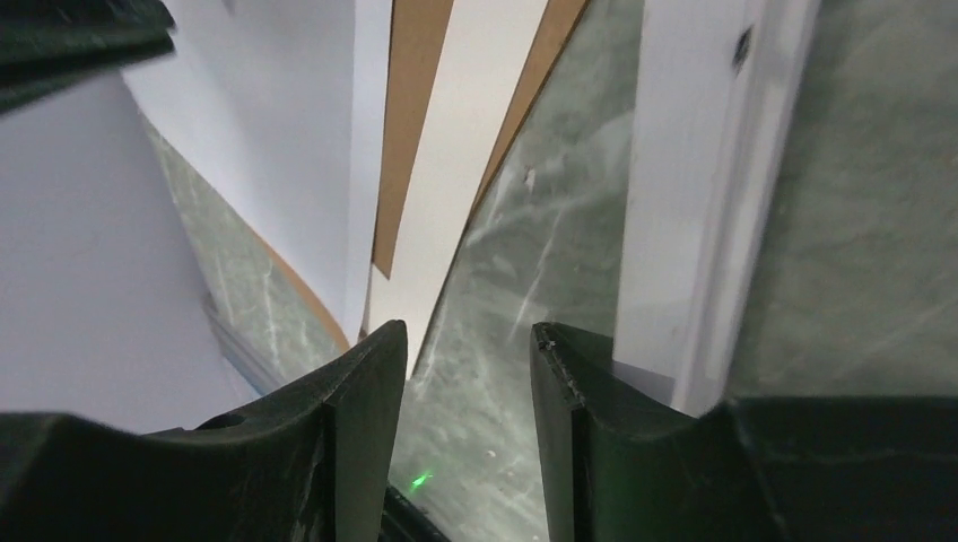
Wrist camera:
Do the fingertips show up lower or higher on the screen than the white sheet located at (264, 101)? The fingertips are lower in the image.
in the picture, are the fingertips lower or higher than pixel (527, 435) In the picture, the fingertips appear higher than pixel (527, 435).
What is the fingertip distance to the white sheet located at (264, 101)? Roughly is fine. Distance is 0.14 m.
